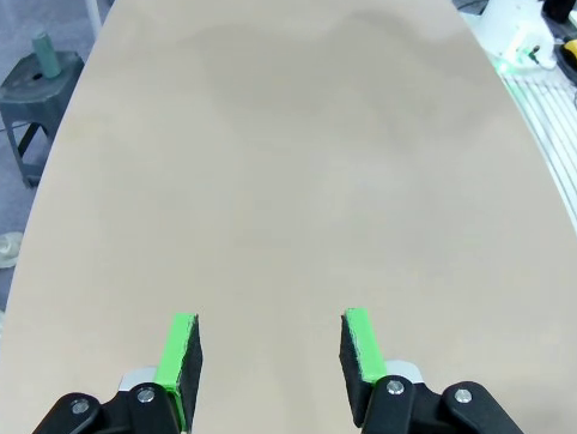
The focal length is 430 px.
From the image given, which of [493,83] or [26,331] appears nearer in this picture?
[26,331]

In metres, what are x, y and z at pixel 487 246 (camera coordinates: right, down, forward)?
(0.204, 0.030, 0.411)

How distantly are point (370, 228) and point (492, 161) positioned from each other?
0.641 ft

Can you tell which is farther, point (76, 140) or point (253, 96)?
point (253, 96)

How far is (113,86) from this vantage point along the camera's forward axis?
1.654 feet

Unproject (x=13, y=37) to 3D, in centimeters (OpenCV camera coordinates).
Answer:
(-159.9, -105.8, 203.3)

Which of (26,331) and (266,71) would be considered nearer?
(26,331)

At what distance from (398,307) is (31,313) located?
0.327 m

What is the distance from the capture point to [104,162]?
435 mm

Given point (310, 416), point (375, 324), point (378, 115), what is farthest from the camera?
point (378, 115)

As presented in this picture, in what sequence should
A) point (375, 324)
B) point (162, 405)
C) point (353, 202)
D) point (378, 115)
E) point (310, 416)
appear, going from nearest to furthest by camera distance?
point (162, 405) → point (310, 416) → point (375, 324) → point (353, 202) → point (378, 115)

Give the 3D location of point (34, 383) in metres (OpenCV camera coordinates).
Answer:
(-0.211, 0.139, 0.300)

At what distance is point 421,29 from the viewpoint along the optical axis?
2.076 ft

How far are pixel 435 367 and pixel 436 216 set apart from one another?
0.515 feet

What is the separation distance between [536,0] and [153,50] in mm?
756

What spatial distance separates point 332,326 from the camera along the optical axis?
353 millimetres

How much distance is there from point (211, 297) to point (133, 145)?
0.661 ft

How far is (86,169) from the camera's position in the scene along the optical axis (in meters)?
0.428

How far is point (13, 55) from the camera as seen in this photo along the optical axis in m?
1.928

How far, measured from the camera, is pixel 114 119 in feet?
1.550

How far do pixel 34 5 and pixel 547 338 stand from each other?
3.056 m

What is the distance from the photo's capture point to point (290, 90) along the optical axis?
0.516m

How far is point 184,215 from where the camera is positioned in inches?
15.92
